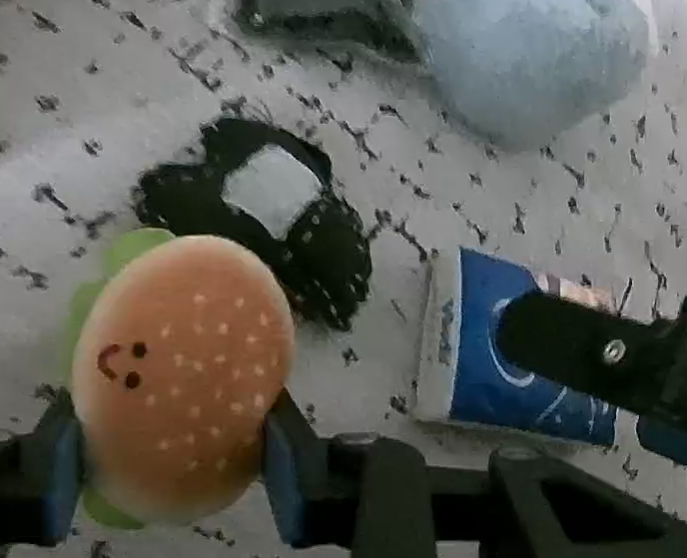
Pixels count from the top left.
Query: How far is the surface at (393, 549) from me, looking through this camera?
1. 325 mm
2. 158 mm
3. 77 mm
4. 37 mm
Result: 3
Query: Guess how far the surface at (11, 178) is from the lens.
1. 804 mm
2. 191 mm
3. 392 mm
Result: 2
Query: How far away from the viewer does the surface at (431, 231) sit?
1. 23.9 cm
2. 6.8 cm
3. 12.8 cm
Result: 1
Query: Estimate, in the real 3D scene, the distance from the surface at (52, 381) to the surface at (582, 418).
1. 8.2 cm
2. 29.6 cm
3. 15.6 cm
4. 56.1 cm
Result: 3
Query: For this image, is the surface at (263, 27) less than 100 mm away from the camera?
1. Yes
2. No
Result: 2
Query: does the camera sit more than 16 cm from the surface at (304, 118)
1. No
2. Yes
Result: 2
